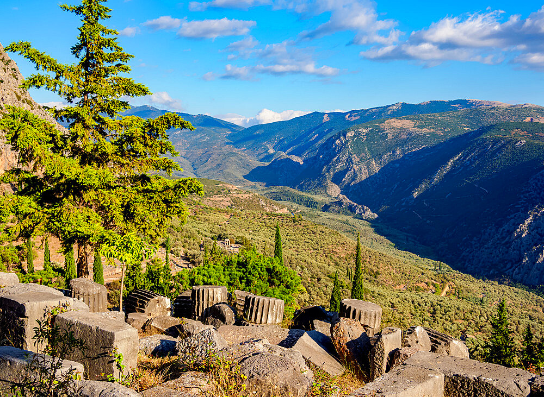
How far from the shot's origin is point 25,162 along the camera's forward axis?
37.3 ft

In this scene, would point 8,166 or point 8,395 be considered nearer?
point 8,395

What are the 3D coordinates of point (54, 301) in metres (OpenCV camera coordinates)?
(-3.80, 1.81, 6.23)

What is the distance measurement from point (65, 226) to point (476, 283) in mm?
82655

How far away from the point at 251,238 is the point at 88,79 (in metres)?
35.4

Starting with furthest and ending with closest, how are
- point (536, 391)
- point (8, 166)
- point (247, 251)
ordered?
point (8, 166) > point (247, 251) > point (536, 391)

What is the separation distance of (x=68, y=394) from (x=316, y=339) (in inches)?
213

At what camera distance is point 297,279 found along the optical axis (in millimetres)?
18141

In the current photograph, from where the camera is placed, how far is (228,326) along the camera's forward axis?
826cm

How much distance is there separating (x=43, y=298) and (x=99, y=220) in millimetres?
5963

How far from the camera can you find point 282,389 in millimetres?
4848

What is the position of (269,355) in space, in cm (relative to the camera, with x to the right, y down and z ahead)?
(-4, 242, 546)

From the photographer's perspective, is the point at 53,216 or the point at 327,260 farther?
the point at 327,260

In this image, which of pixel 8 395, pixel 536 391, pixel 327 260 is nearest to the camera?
pixel 8 395

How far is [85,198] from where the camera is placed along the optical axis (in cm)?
1164

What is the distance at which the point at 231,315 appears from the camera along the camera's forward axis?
1011cm

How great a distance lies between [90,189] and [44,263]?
15814 mm

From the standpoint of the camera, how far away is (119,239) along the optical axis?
11.0 meters

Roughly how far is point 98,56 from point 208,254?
1630cm

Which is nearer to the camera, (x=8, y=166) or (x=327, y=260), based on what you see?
(x=8, y=166)

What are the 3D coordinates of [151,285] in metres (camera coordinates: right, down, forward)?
(-5.57, 4.05, 16.47)

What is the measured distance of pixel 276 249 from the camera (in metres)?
28.8

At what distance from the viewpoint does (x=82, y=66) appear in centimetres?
1249
